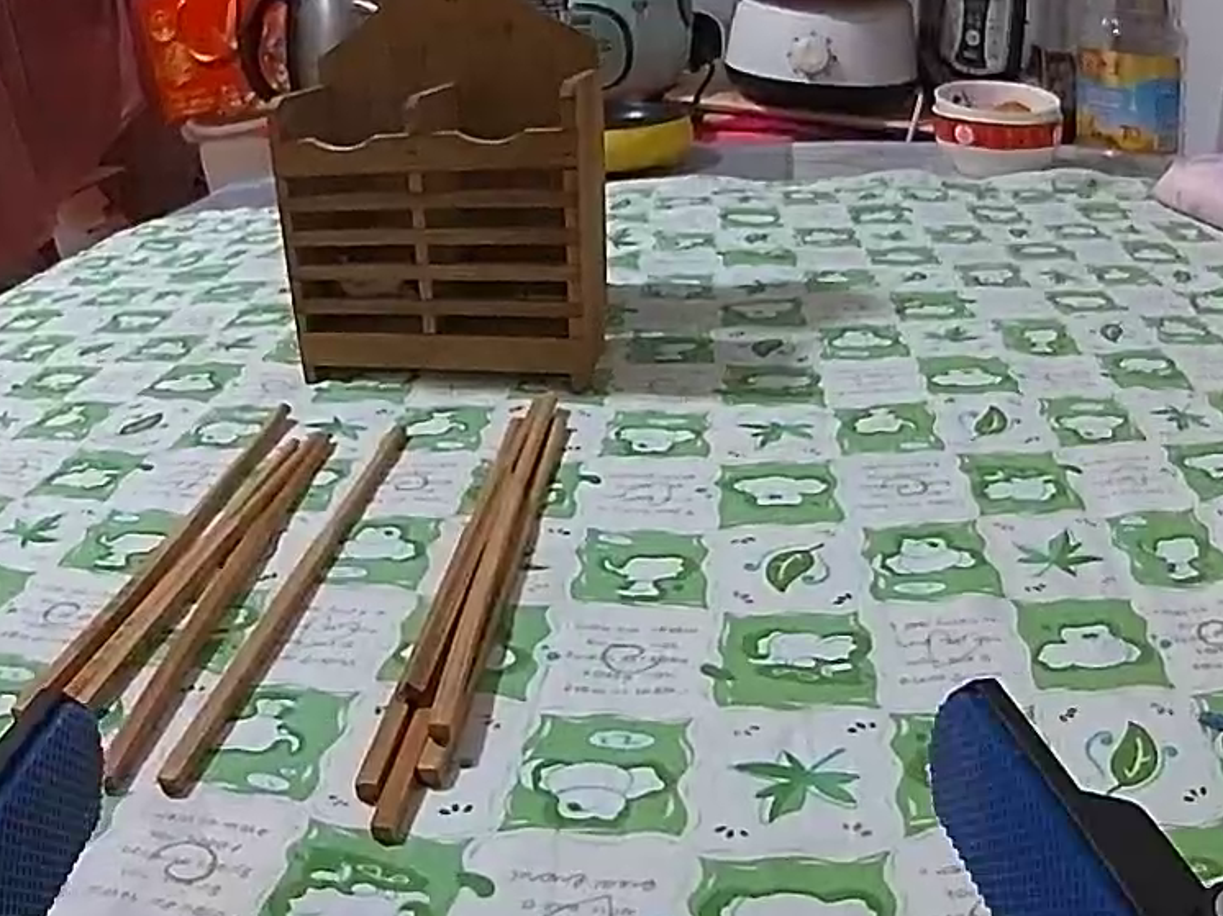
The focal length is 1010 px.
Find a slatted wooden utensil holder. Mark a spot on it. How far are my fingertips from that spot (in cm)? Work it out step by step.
Where the fingertips would meet: pixel (527, 687), depth ≈ 12.9 cm
Slatted wooden utensil holder: pixel (438, 171), depth ≈ 43.5 cm
Ahead = object depth - fingertip depth = 43.5 - 12.9 = 30.6 cm
Right of the fingertips ≈ -3.6 cm
Down from the fingertips ≈ -14.1 cm
Total distance = √(ahead² + right² + down²) = √(30.6² + (-3.6)² + (-14.1)²) = 33.9 cm
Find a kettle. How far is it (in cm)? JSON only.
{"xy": [330, 0], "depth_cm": 121.9}
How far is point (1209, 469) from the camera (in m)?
0.334
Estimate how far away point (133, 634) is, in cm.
29.5
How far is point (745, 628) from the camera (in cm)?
29.0
